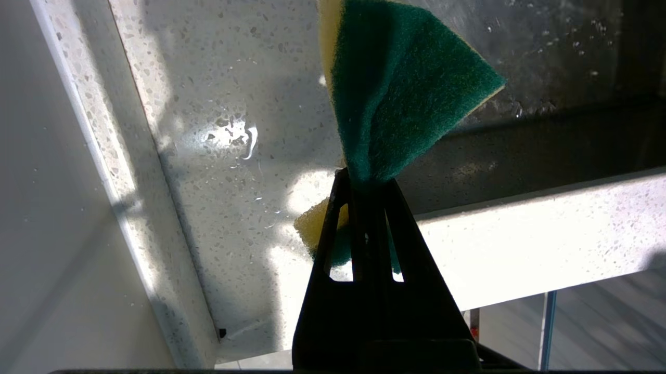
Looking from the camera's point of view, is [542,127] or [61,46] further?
[542,127]

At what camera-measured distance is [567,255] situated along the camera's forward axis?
30.1 centimetres

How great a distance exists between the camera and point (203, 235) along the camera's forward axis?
24.9 cm

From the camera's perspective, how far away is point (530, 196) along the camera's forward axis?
28.2 cm

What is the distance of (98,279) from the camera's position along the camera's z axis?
6.53 inches

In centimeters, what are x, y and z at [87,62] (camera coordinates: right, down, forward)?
(-12.2, -6.5, 16.7)

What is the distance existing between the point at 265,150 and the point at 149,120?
76 mm

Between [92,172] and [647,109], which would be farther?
[647,109]

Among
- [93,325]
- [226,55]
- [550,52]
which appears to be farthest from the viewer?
[550,52]

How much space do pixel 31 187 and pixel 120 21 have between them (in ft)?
0.387

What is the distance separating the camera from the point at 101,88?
173 mm

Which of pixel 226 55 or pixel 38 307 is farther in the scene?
pixel 226 55

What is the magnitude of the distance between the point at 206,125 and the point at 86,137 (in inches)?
2.70

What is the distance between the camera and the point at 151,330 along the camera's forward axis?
20.6 cm

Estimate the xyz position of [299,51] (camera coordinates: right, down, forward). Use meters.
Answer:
(-0.021, -0.091, 0.217)

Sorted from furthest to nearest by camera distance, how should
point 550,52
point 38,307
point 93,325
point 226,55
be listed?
point 550,52
point 226,55
point 93,325
point 38,307

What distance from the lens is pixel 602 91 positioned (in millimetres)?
480

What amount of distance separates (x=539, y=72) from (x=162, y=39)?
47.4cm

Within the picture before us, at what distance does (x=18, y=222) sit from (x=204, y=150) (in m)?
0.115

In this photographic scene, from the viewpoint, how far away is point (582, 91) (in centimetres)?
47.8

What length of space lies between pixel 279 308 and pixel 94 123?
0.186 m

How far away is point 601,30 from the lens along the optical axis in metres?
0.456

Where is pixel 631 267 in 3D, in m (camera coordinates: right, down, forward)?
(0.286, 0.071, 0.317)
